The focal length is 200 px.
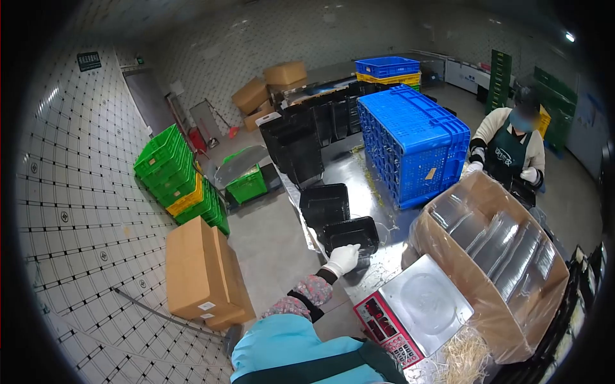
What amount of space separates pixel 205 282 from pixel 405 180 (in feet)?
3.910

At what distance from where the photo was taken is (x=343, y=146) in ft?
4.143

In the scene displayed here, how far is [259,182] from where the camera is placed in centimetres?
194.5

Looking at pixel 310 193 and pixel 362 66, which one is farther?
pixel 362 66

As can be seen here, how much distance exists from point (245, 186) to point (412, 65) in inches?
81.86

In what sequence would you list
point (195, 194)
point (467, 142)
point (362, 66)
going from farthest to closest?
1. point (362, 66)
2. point (195, 194)
3. point (467, 142)

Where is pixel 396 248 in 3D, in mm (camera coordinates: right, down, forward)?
(333, 239, 730)

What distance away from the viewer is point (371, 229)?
0.668m

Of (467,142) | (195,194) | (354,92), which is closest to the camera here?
(467,142)

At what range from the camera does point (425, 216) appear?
23.05 inches

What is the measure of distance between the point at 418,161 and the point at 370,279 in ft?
1.549

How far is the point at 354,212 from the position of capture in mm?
878

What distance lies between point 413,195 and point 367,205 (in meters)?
0.220

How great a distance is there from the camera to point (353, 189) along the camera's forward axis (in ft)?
3.209

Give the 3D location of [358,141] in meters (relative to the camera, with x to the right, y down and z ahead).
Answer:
(0.297, -0.334, 1.304)

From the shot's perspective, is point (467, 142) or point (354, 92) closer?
point (467, 142)

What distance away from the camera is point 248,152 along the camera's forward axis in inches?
80.89

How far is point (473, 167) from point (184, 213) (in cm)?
215.2

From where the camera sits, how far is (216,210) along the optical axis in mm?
1756

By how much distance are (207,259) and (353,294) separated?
0.962 meters

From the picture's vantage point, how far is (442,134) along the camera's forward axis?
1.922ft

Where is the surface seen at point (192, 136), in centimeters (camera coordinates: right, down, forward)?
(-218.0, -95.1, 291.2)
